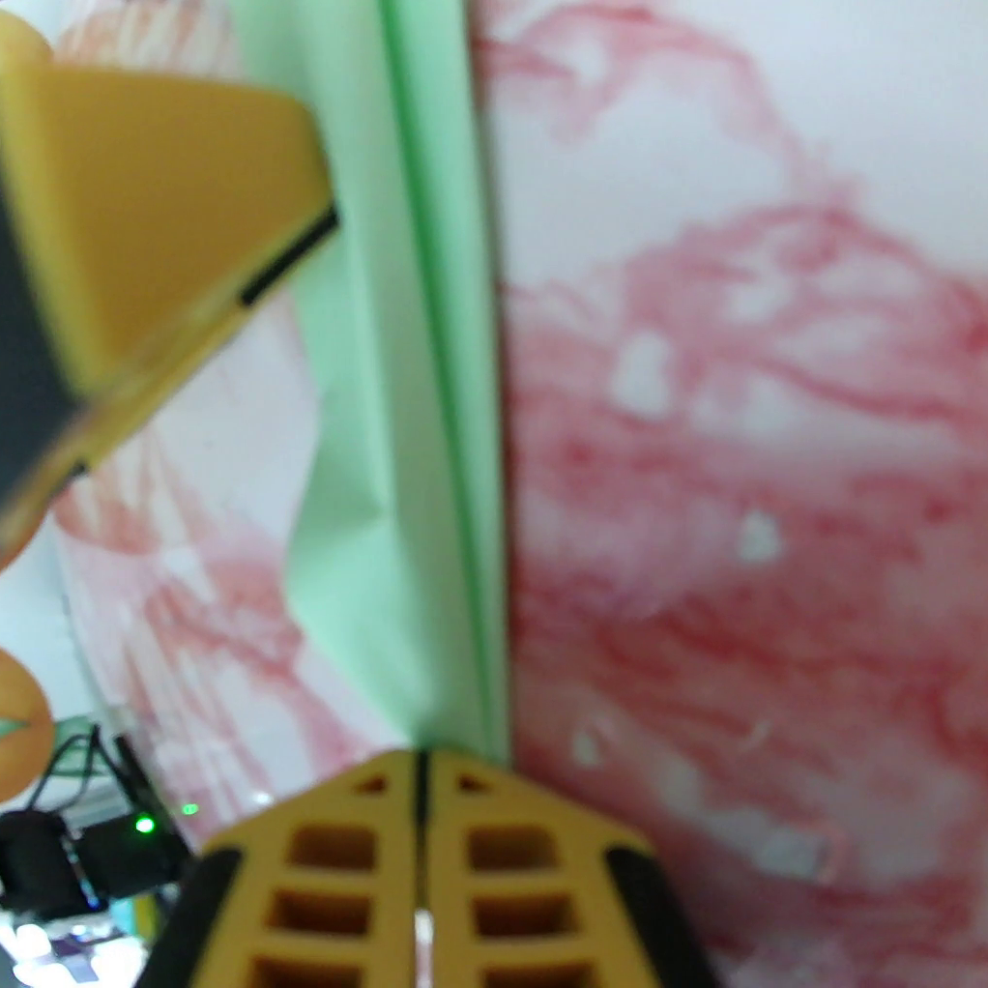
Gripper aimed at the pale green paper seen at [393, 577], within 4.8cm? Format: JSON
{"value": true}
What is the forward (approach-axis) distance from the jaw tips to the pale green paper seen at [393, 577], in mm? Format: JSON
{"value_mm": 10}
